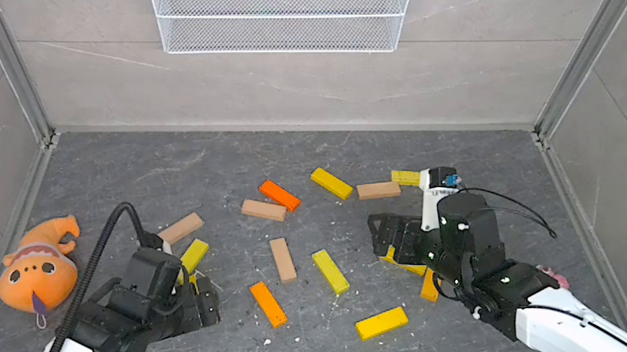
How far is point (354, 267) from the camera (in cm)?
100.4
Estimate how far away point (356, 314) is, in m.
0.945
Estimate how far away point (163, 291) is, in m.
0.638
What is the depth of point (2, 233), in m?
1.099
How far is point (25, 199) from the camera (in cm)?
116.9
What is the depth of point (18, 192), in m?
1.183
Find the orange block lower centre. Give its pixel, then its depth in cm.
(272, 309), 93.7 cm
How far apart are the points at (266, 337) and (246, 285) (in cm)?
10.7
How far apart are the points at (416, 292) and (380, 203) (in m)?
0.211
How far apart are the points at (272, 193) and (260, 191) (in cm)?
2.5
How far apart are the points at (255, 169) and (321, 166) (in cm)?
14.5
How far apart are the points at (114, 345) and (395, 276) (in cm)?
59.5
